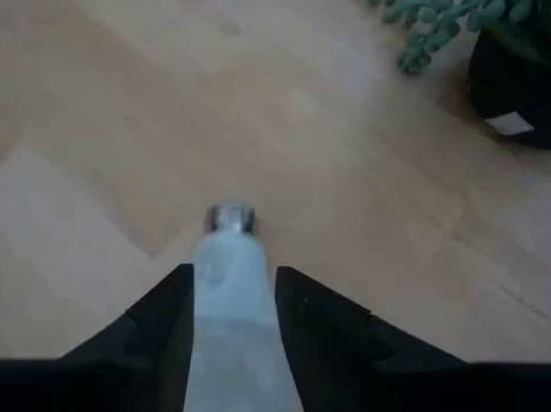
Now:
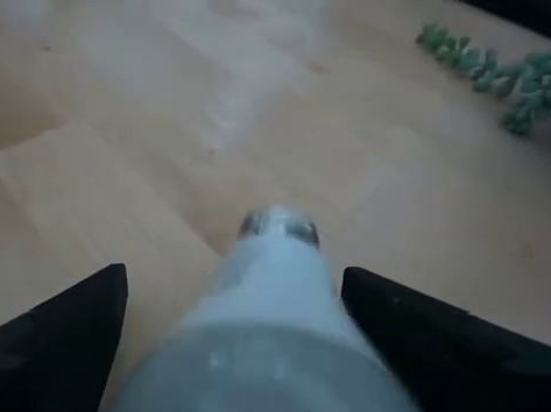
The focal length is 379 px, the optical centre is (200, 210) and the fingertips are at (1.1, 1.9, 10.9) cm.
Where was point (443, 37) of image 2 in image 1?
out of view
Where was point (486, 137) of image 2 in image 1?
[381, 84]
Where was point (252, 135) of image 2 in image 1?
[171, 131]
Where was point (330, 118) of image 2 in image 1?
[240, 92]
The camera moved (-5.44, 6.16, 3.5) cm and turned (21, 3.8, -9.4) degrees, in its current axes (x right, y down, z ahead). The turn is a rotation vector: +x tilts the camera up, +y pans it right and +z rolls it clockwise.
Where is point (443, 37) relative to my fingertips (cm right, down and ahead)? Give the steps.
Same point in image 1: out of view, so can't triangulate
Estimated depth ≈ 23.6 cm
Right of the camera ≈ 15.3 cm
Down from the camera ≈ -10.9 cm
From the fingertips = (right, down, depth) − fingertips = (15.3, -10.9, 23.6) − (1.1, 1.9, 10.9) = (14.2, -12.8, 12.7) cm
Between the fingers? no
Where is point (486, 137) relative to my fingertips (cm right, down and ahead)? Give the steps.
Same point in image 1: (381, 84)
Lens distortion: small
Without the rotation = (381, 84) rotated by (-21, -3.8, 9.4) degrees = (351, 255)
Disparity in x = 351 − 486 = -135 px
Pixels from centre = 351 − 200 = 151 px
Depth = (focal length × move right − pixels from centre × move ahead) ÷ disparity = (379 × (-5.44) − 151 × 3.5) ÷ (-135) = (-2061.76 − 528.5) ÷ (-135) = -2590.26 ÷ (-135) = 19.2 cm
Right of the camera ≈ 14.7 cm
Down from the camera ≈ -3.7 cm
From the fingertips = (right, down, depth) − fingertips = (14.7, -3.7, 19.2) − (1.1, 1.9, 10.9) = (13.6, -5.6, 8.3) cm
Between the fingers? no
